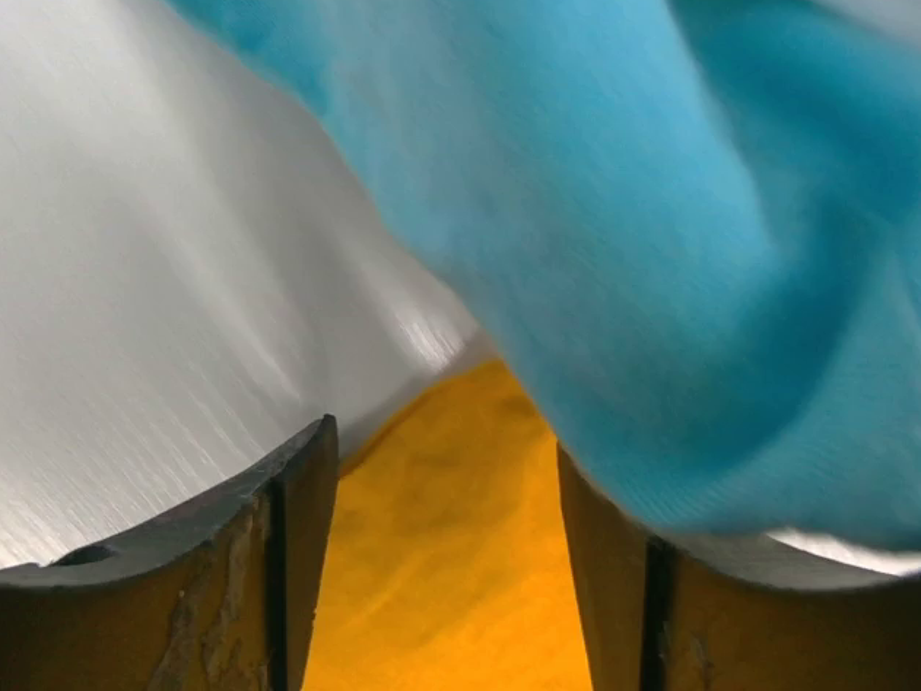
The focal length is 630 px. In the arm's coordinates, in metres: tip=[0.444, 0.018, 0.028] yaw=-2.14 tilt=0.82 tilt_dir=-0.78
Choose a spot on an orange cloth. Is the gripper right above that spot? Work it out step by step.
Orange cloth: at (447, 614)
Where the gripper would land: (438, 423)
Gap right in the picture ≈ 0.002 m
Gap up in the picture ≈ -0.052 m
Picture right, in the arm's axes = (cos(yaw), sin(yaw)) = (cos(-2.14), sin(-2.14)) = (-0.539, -0.842)
Picture up, in the arm's axes = (-sin(yaw), cos(yaw)) = (0.842, -0.539)
Move = gap right * picture right + gap up * picture up = 0.002 * (-0.539, -0.842) + (-0.052) * (0.842, -0.539) = (-0.045, 0.026) m
Goal = tip + move = (0.444, 0.018) + (-0.045, 0.026) = (0.399, 0.044) m
Length of the move = sqrt((-0.045)^2 + 0.026^2) = 0.052 m
Lined up (within 0.02 m)? 0.052 >= 0.02, so no
